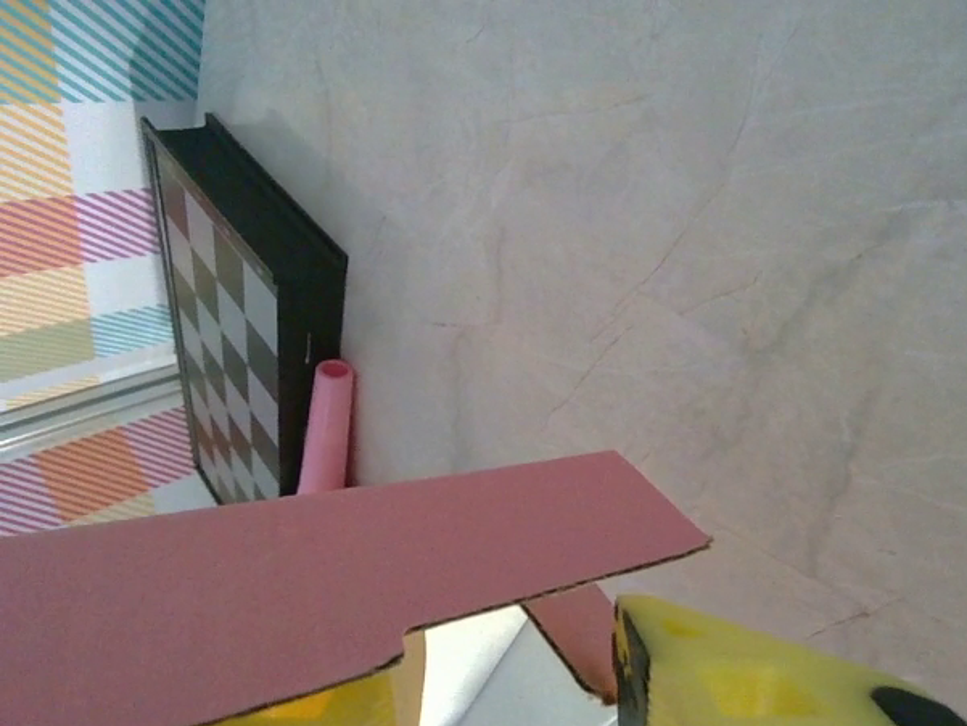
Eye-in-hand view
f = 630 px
Input: Assuming x increases rightward, does the pink cylinder at x=327, y=427 have a smaller x-coordinate than the image's centre pixel?
Output: Yes.
Input: I want a half-size crop that excludes the pink cylinder at x=327, y=427. Which half do I discard, left or right?
Output: Left.
Input: Suppose the image were accidentally flipped left-to-right. On which side of centre would the checkerboard at x=226, y=306 then be, left or right?
Output: Right.
Input: To slide the checkerboard at x=226, y=306 toward the centre of the photo, which side of it should you push on, right or left?
Output: Left.
